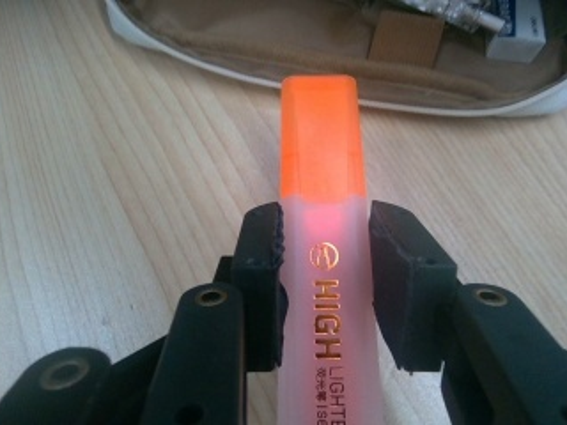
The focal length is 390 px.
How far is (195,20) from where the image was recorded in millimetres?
167

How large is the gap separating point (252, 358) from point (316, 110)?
0.06 metres

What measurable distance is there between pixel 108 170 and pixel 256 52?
76 millimetres

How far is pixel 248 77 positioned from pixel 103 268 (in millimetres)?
91

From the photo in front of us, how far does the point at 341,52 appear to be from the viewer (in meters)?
0.16

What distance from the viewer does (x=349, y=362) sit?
80 millimetres

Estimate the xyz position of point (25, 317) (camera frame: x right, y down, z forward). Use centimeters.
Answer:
(-8.9, 3.6, 13.4)

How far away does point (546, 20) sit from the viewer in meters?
0.15

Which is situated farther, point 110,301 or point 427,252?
point 110,301

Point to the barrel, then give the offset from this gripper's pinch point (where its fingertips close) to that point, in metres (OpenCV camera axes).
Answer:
(326, 266), offset (-0.002, 0.006, -0.027)

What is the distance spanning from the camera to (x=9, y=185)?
0.504 ft

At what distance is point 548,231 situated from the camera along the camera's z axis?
5.30 inches

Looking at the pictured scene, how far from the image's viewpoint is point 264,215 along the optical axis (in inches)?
3.50

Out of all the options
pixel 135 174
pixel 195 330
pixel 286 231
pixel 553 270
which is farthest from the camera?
pixel 135 174

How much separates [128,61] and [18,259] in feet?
0.31

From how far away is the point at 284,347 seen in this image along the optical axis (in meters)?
0.08

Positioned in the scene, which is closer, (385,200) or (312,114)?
(312,114)

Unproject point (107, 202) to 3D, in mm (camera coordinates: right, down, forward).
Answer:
(-67, -4, 148)
